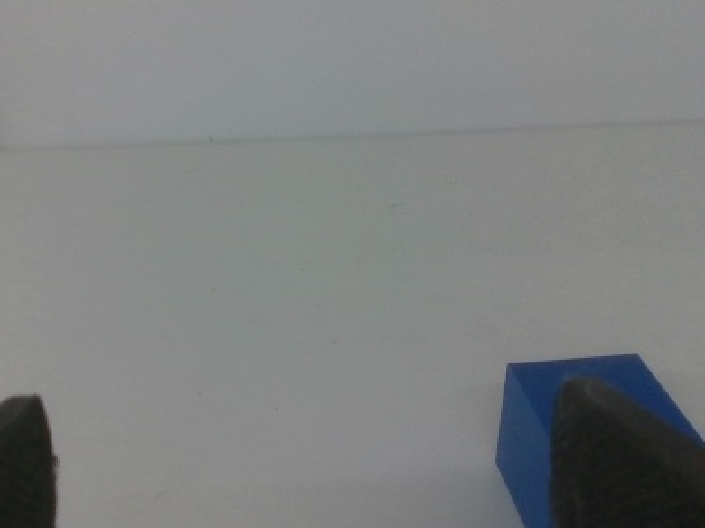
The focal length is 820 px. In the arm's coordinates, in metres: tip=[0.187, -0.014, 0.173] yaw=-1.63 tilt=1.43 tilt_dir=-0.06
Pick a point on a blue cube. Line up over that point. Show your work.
Blue cube: at (528, 447)
Where the gripper would land: below the image
Gap right in the image ≈ 0.085 m
Gap up in the image ≈ 0.134 m
Image right, in the arm's axes = (cos(yaw), sin(yaw)) = (cos(-1.63), sin(-1.63)) = (-0.059, -0.998)
Image up, in the arm's axes = (-sin(yaw), cos(yaw)) = (0.998, -0.059)
Move = gap right * image right + gap up * image up = 0.085 * (-0.059, -0.998) + 0.134 * (0.998, -0.059) = (0.129, -0.093) m
Goal = tip + move = (0.187, -0.014) + (0.129, -0.093) = (0.316, -0.107) m
Length of the move = sqrt(0.129^2 + (-0.093)^2) = 0.159 m
Lined up before the move (within 0.02 m)? 0.159 >= 0.02, so no
